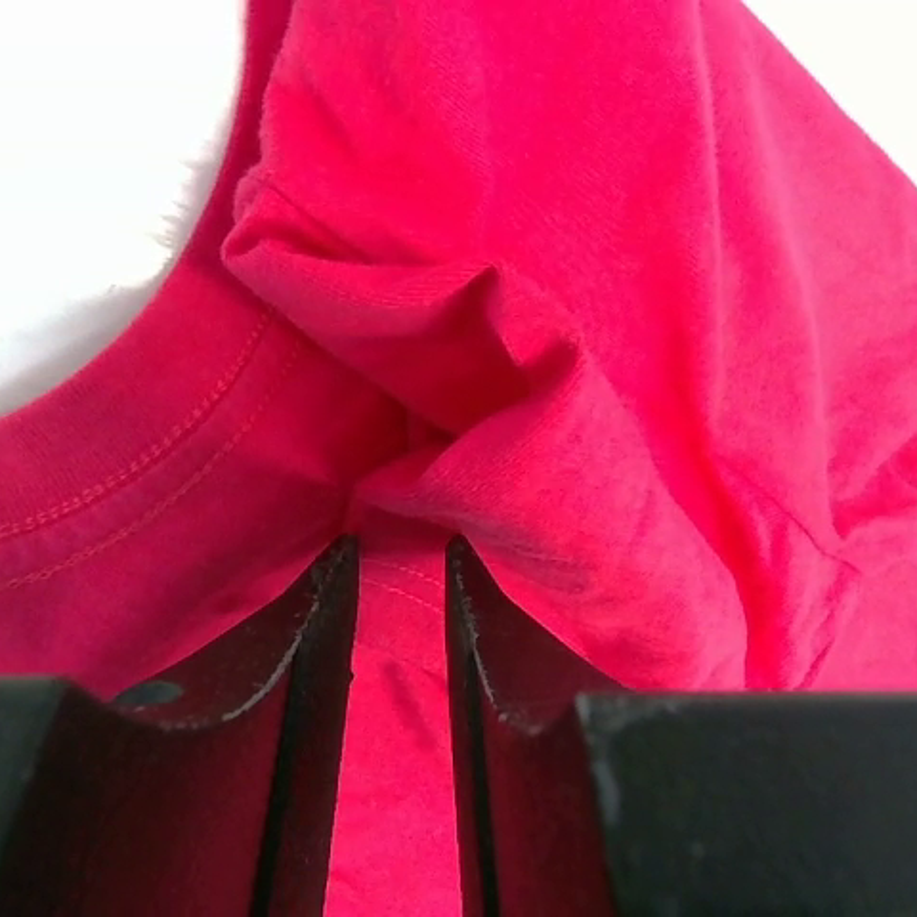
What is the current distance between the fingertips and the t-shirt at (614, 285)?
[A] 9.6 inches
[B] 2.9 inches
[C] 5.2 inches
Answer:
B
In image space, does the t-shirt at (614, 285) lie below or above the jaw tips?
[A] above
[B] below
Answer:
A
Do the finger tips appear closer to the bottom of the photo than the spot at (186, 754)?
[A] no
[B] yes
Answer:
A
